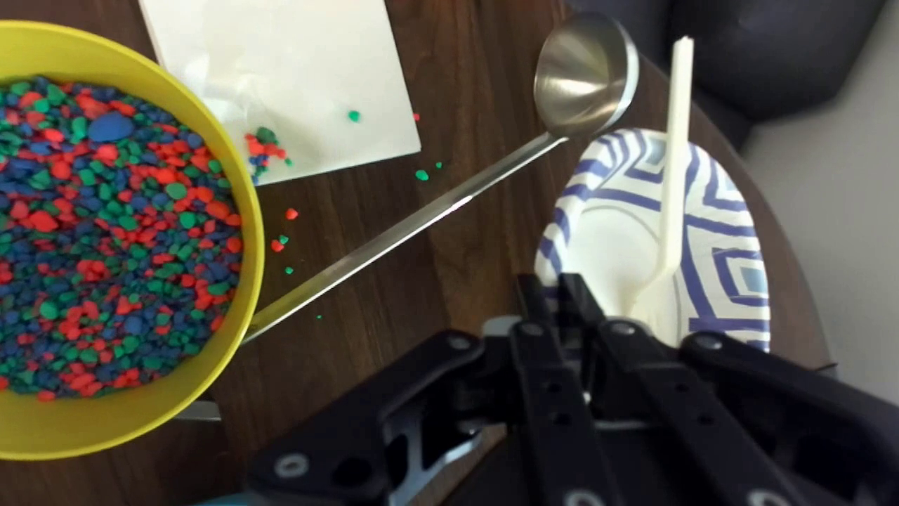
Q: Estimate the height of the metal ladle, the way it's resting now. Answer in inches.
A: ~1.8 inches
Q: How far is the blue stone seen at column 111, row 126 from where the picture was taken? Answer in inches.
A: ~9.1 inches
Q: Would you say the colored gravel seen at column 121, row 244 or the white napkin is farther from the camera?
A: the white napkin
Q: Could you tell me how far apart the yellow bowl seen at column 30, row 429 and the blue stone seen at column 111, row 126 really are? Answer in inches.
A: ~5.4 inches
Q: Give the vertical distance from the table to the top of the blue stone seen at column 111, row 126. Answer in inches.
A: ~1.7 inches
